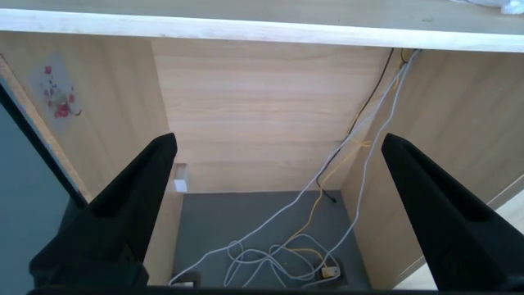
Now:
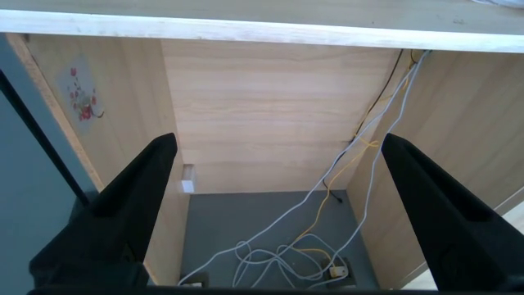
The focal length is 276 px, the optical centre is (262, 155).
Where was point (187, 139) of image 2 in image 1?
[179, 139]
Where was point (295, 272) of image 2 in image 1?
[287, 272]
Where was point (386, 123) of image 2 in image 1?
[378, 123]
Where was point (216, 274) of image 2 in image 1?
[208, 274]
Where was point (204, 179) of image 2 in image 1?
[197, 179]
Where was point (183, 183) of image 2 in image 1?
[176, 182]
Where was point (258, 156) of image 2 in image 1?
[251, 156]
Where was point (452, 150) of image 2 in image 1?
[441, 150]
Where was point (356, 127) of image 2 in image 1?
[349, 127]
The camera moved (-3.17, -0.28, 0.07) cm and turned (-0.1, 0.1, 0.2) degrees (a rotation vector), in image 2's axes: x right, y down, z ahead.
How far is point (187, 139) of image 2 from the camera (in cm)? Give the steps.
Match in image 1: (179, 139)
Lens distortion: small
Corrected for the turn = (179, 139) rotated by (0.1, -0.1, -0.2) degrees = (178, 139)
Parallax in x = 178 − 187 = -9 px, too small to triangulate
Depth by eye ≈ 99.3 cm
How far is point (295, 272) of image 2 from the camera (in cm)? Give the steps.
Match in image 1: (287, 272)
Lens distortion: small
Corrected for the turn = (287, 272) rotated by (0.1, -0.1, -0.2) degrees = (287, 271)
Parallax in x = 287 − 295 = -8 px, too small to triangulate
Depth by eye ≈ 107.9 cm
